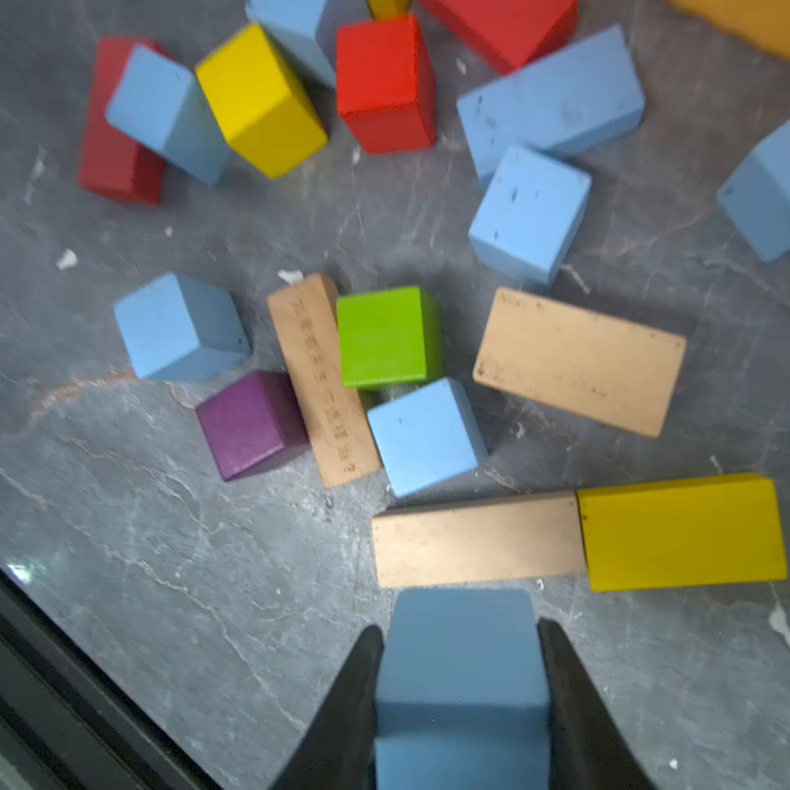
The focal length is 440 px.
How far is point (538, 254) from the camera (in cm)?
13.9
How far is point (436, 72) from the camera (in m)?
0.177
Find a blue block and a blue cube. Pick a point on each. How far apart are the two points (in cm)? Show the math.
Blue block: at (570, 103), depth ≈ 15.3 cm
Blue cube: at (530, 212), depth ≈ 14.0 cm
Gap across the image ≈ 4.3 cm
Depth gap = 15.3 - 14.0 = 1.3 cm
Total distance = sqrt(gap across the image^2 + depth gap^2) = sqrt(4.3^2 + 1.3^2) = 4.5 cm
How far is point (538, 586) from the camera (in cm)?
16.7
